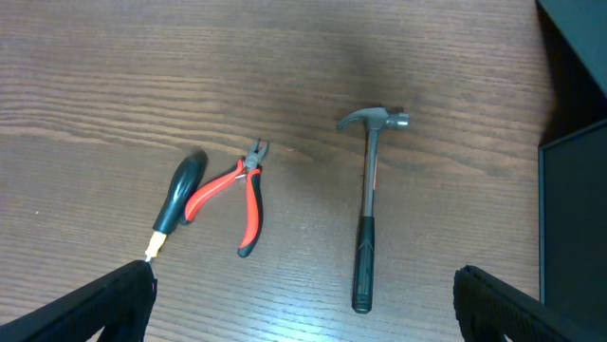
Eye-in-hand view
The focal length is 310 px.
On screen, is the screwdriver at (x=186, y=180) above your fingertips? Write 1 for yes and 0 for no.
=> 1
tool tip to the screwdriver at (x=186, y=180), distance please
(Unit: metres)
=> 0.222 metres
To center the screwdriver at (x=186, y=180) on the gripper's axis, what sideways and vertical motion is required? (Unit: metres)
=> left by 0.111 metres, down by 0.061 metres
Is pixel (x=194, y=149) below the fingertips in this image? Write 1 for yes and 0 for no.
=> 0
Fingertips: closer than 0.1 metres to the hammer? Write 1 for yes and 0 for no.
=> 0
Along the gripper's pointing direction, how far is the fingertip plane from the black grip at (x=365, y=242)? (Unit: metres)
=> 0.145 metres
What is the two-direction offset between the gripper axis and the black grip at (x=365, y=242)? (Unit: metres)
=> right by 0.053 metres, down by 0.103 metres
